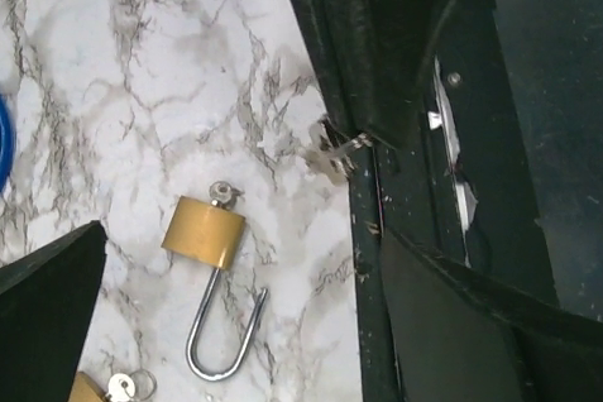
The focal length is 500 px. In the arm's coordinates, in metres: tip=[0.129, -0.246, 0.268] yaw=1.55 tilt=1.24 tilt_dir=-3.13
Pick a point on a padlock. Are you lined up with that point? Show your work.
Padlock: pixel (205, 231)
Spot straight below the gripper: (288, 318)
Offset right in the image ~ -0.062 m
Offset up in the image ~ 0.065 m
Image right, in the arm's axes = (cos(yaw), sin(yaw)) = (cos(1.55), sin(1.55)) = (0.021, 1.000)
Image up, in the arm's axes = (-sin(yaw), cos(yaw)) = (-1.000, 0.021)
Move = offset right * image right + offset up * image up = -0.062 * (0.021, 1.000) + 0.065 * (-1.000, 0.021) = (-0.066, -0.061) m
Goal = tip + move = (0.129, -0.246) + (-0.066, -0.061) = (0.063, -0.307) m
Length of the move = sqrt((-0.066)**2 + (-0.061)**2) = 0.090 m
Lined up (within 0.02 m)? 0.090 >= 0.02, so no
